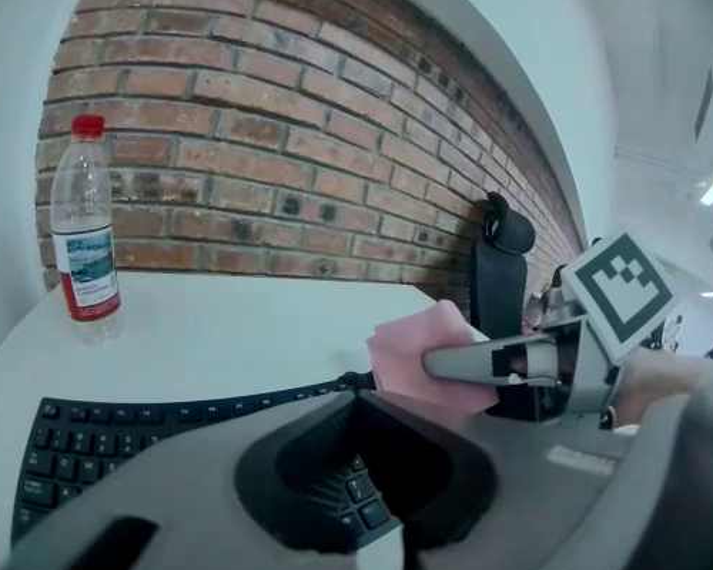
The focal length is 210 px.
Q: Guess how far the spot at [327, 213] is from the lens. (Unit: cm) Answer in a sentence.
A: From the lens, the spot at [327, 213] is about 42.7 centimetres away.
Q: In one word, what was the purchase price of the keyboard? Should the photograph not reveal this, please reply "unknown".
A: Unknown
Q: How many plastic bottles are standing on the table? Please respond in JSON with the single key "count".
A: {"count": 1}
Q: Has the spot at [338, 154] got more than 80 centimetres of space between it and the camera?
A: no
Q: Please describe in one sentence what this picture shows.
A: A gripper-mounted camera views a white table against a brick wall, with a red-capped plastic bottle, a black keyboard and a pink cloth-like item at the gripper's finger, while a black chair stands in the background.
Q: Would you say the spot at [211, 329] or the cloth at [409, 348] is farther from the camera? Answer in a sentence.
A: Of the spot at [211, 329] and the cloth at [409, 348], the one sitting further away is the spot at [211, 329].
Q: Compared with the spot at [354, 361], is the spot at [324, 128] farther from the camera?
A: yes
